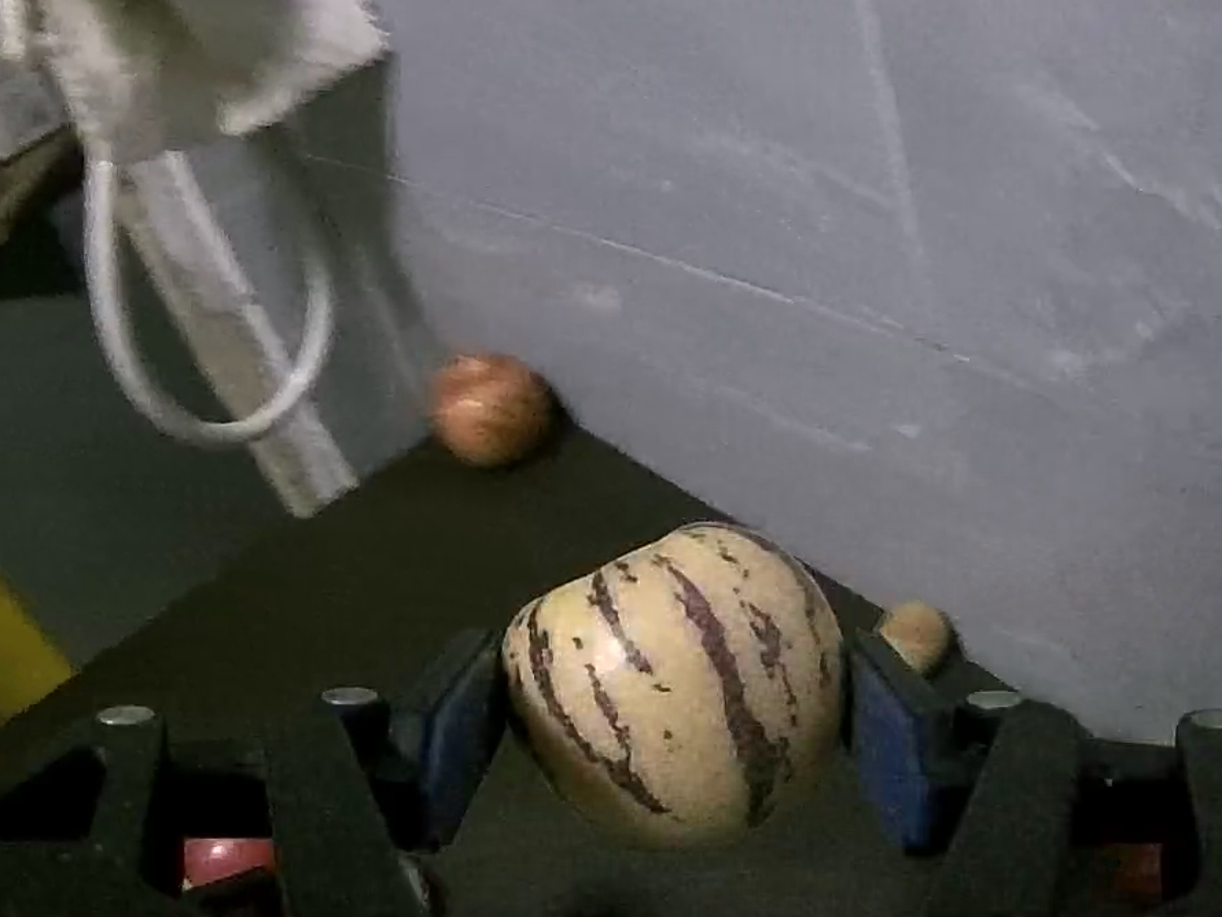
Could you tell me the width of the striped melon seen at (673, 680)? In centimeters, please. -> 4.4
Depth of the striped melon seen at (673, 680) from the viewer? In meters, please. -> 0.125
